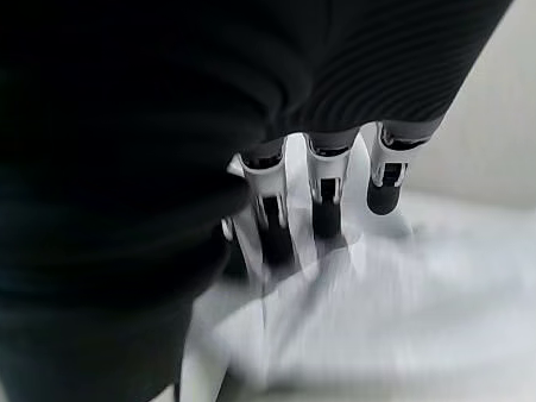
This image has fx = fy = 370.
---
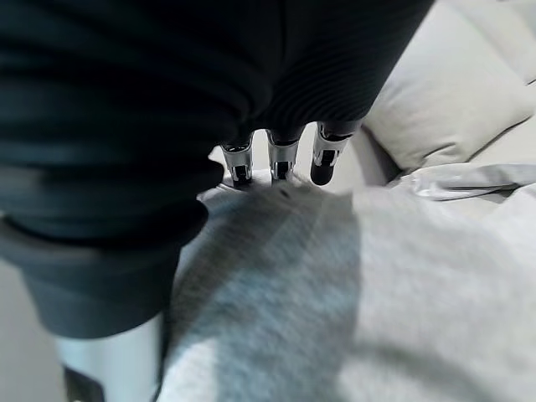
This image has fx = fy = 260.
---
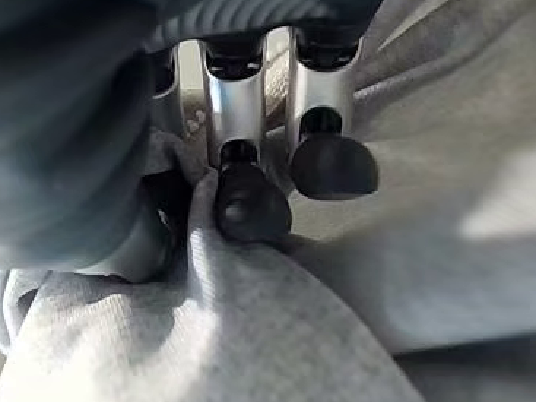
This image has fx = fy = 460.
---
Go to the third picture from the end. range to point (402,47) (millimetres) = 73
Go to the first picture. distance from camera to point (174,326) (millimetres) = 64
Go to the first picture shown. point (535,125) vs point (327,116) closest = point (327,116)
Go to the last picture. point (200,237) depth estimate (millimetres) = 96
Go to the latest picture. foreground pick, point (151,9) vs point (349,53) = point (151,9)
